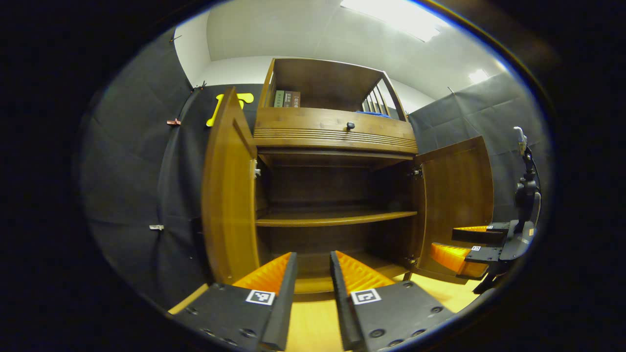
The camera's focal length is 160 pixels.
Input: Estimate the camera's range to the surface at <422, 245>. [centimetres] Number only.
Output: 39.7
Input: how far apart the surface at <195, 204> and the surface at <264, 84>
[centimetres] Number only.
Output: 79.8
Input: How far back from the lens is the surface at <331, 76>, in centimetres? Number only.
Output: 67.6
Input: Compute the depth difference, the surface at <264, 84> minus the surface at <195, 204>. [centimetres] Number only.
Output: -22.6
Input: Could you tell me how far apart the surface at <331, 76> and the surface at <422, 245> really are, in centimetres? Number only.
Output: 97.6
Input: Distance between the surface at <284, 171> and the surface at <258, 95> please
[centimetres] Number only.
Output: 71.0
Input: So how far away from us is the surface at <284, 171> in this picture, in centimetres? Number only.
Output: 76.5
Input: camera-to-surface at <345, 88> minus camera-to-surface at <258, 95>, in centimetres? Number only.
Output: -16.7
